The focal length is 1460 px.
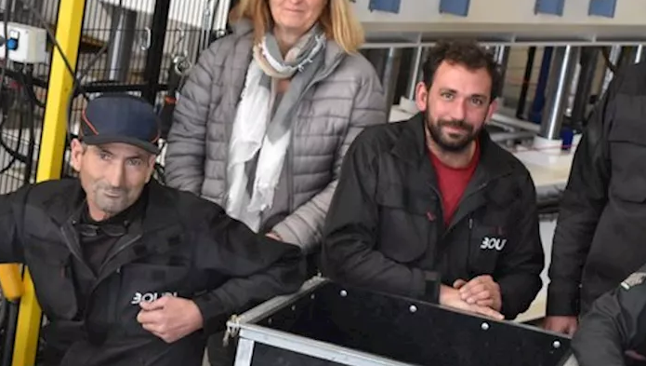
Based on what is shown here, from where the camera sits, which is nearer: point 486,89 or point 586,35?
point 486,89

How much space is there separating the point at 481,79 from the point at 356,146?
0.35 m

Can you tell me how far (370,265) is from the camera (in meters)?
3.41

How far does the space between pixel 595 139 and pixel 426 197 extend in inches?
18.4

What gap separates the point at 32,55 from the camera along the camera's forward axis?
12.2ft

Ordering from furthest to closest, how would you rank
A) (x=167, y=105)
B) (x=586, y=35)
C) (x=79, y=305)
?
(x=586, y=35) → (x=167, y=105) → (x=79, y=305)

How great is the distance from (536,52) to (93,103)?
20.1ft

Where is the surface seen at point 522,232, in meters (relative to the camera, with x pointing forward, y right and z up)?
(3.54, 0.48, -0.12)

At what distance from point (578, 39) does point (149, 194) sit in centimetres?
280

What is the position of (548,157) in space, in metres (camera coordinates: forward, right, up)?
(6.09, 0.94, 0.10)

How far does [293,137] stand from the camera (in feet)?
11.9

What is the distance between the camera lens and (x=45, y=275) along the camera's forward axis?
3.31 metres

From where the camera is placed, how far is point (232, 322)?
2.94 metres

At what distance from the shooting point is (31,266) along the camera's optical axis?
333cm

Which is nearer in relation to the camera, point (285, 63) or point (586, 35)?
point (285, 63)

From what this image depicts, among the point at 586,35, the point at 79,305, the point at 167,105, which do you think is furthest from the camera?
the point at 586,35

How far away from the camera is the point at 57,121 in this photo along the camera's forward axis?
370cm

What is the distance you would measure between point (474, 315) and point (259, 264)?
502 mm

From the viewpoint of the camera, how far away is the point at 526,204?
353 centimetres

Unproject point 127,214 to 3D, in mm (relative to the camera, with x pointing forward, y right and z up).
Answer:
(3280, -437, -71)

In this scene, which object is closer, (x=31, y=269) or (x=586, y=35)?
(x=31, y=269)

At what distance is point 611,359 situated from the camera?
306cm

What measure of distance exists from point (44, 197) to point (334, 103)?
771mm
